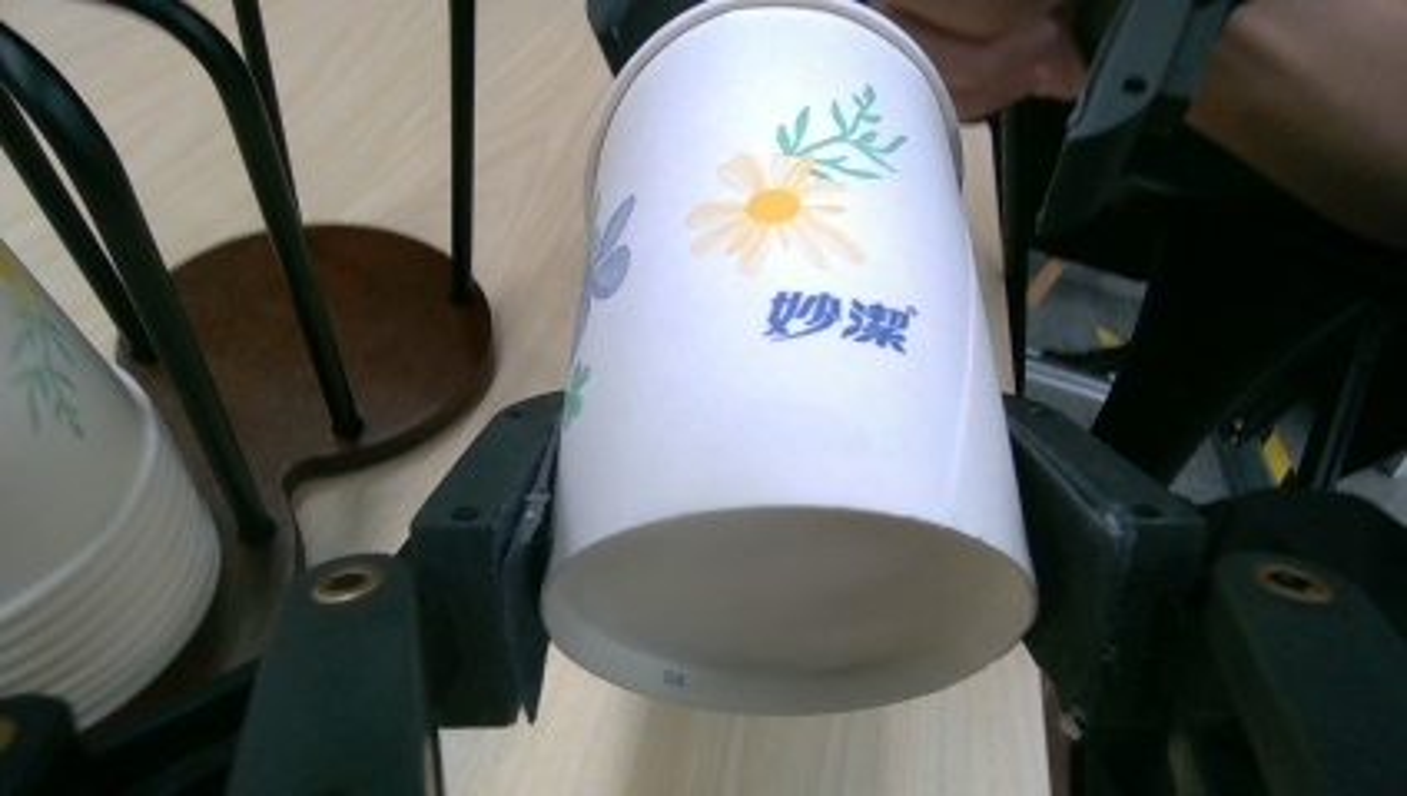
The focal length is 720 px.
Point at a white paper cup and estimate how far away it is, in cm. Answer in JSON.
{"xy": [788, 572], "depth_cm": 6.5}
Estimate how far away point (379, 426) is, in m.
0.210
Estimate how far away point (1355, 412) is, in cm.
109.3
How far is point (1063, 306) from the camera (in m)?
1.527
